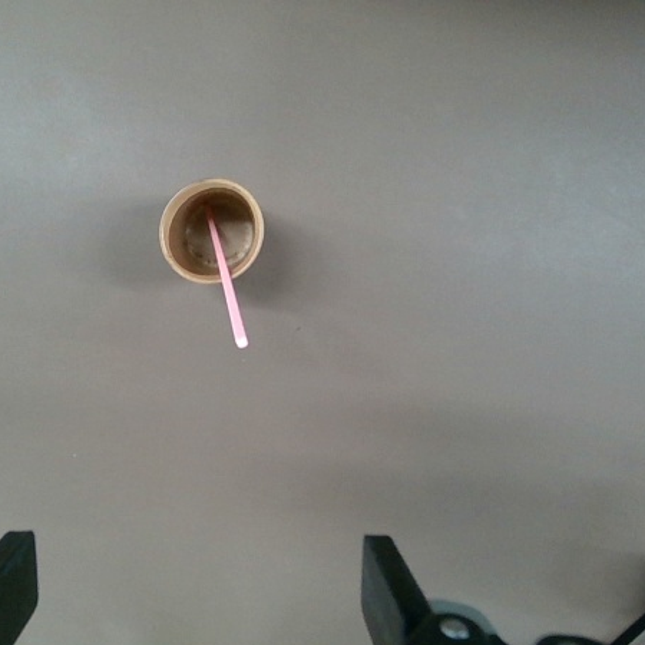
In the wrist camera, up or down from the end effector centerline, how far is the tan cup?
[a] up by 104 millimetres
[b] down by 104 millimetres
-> a
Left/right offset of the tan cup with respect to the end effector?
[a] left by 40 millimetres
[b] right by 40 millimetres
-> a
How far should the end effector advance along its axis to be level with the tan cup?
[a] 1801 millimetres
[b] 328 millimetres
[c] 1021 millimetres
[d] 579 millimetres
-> b
